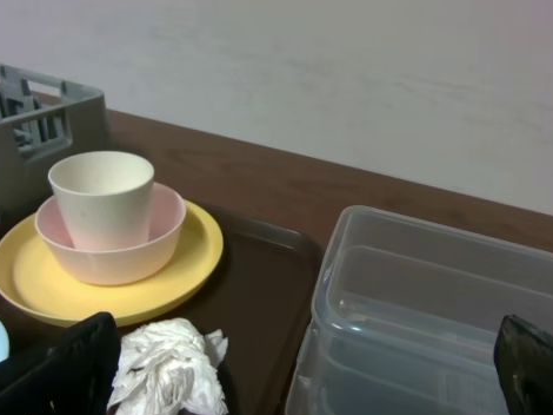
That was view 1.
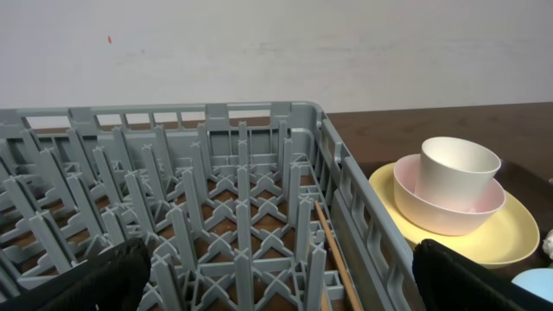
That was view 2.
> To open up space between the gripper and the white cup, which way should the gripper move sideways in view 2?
left
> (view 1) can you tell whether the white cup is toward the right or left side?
left
